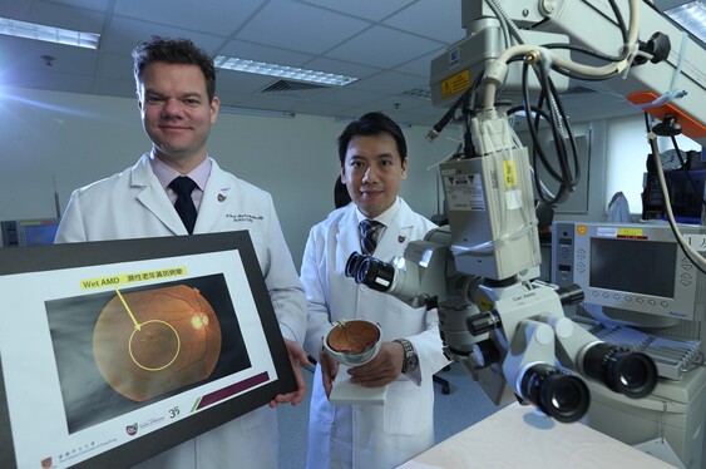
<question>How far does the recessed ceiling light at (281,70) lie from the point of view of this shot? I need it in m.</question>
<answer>2.692 meters</answer>
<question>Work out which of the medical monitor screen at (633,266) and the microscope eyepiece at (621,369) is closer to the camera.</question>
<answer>the microscope eyepiece</answer>
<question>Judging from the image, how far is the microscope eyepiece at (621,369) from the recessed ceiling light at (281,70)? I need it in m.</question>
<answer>2.593 meters</answer>
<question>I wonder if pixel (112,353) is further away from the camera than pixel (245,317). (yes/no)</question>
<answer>no</answer>
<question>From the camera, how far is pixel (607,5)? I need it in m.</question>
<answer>0.586 meters</answer>
